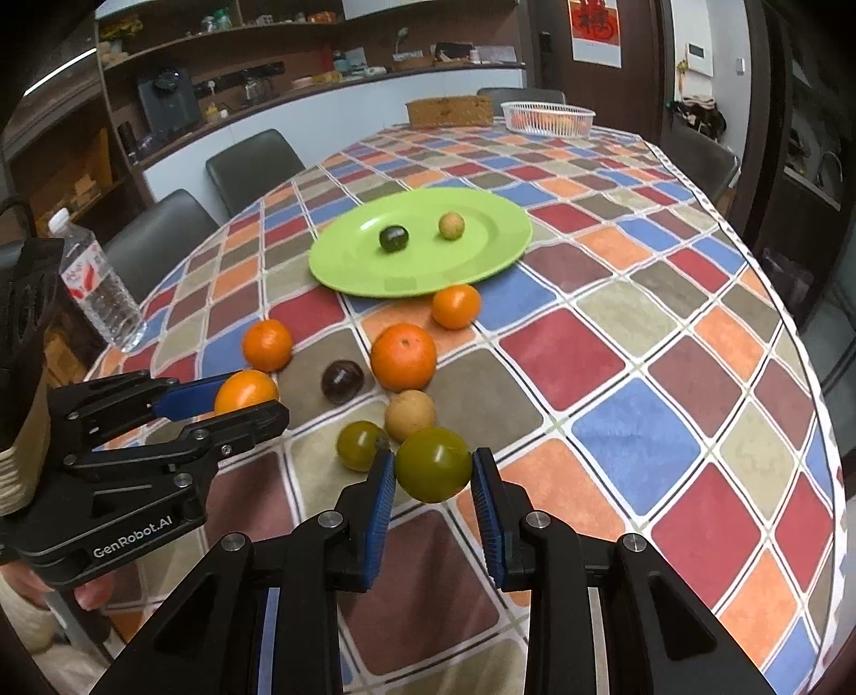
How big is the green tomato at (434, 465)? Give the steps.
True size ≈ 2.7 cm
Edges: (407, 438), (460, 491)
Size in pixels = √((460 − 407)² + (491 − 438)²) = 75 px
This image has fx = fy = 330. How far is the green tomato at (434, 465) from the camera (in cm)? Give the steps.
Depth = focal length × true size ÷ size in pixels = 330 × 2.7 ÷ 75 = 11.9 cm
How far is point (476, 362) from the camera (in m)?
0.21
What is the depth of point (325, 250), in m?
0.31
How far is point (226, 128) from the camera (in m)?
0.78
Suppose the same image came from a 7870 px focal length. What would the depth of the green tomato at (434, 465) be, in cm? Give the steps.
Depth = focal length × true size ÷ size in pixels = 7870 × 2.7 ÷ 75 = 283.3 cm
